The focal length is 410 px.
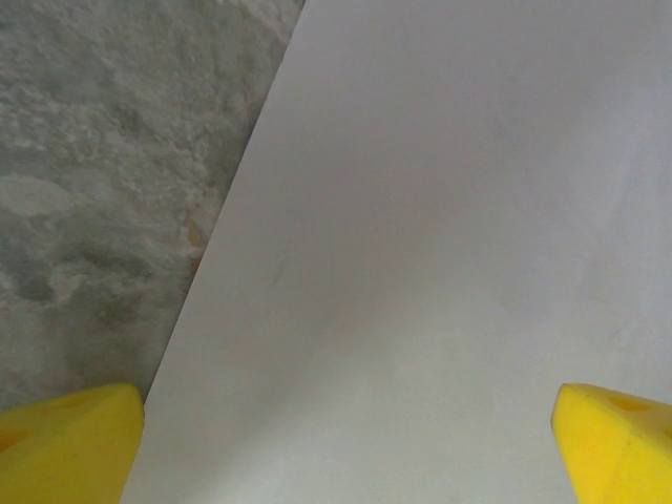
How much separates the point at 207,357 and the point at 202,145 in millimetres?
50

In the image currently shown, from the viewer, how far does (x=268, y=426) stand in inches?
4.19

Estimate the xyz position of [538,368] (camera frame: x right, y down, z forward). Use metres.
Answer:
(0.055, 0.033, 0.115)

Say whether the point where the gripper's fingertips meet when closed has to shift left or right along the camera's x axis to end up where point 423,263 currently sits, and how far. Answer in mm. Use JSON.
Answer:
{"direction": "right", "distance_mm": 19}

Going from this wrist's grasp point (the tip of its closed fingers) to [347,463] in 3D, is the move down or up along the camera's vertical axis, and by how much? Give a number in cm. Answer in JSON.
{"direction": "down", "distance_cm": 2.3}

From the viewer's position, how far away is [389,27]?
91mm

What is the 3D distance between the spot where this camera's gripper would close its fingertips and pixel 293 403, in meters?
0.019

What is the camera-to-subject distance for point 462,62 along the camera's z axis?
0.311 ft

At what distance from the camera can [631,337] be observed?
0.387 ft

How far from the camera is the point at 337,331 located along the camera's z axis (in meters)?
0.104

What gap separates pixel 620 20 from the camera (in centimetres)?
9.8

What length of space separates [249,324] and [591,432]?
76mm

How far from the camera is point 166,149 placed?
0.089 meters

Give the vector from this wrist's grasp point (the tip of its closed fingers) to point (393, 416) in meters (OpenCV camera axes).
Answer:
(0.013, 0.009, 0.018)

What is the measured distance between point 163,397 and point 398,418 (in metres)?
0.061

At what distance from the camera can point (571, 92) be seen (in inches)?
3.95

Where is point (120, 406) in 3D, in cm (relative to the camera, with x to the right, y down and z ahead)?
(-4.6, 3.2, 8.5)

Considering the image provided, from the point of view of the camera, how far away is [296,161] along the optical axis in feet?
0.308

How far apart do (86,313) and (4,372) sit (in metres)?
0.023

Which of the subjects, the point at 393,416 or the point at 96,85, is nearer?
the point at 96,85

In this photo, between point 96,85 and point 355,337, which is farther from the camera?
point 355,337

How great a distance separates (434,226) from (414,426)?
0.056m

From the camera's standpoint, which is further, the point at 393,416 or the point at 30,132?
the point at 393,416

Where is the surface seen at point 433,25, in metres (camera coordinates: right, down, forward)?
(0.021, -0.051, 0.092)

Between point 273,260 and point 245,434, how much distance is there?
0.152 feet
